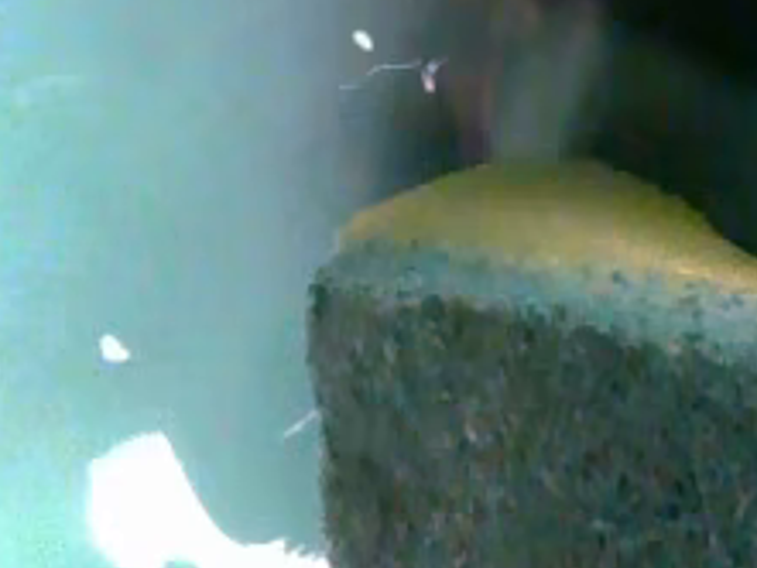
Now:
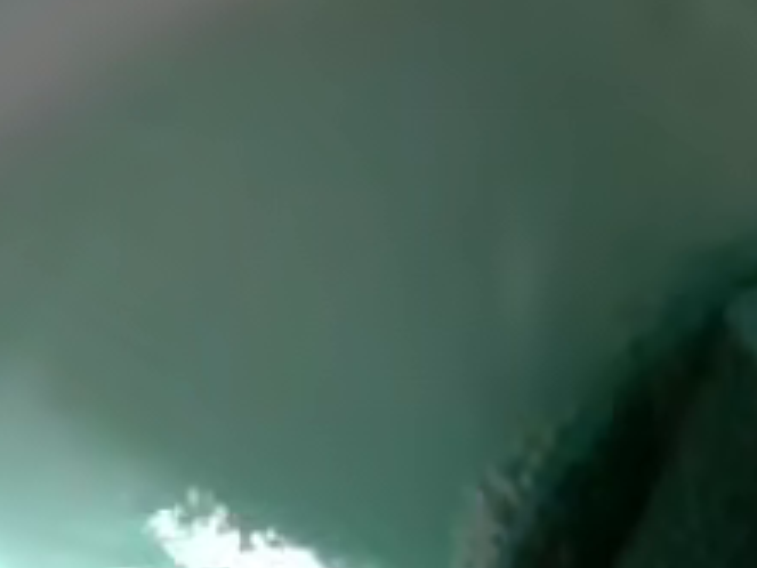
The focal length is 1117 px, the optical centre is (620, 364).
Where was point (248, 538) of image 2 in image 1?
out of view
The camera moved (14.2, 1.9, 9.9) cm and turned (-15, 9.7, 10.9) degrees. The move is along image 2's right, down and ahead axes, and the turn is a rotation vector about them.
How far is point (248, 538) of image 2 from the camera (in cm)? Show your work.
In image 1: out of view, so can't triangulate
Depth by eye: about 9.1 cm
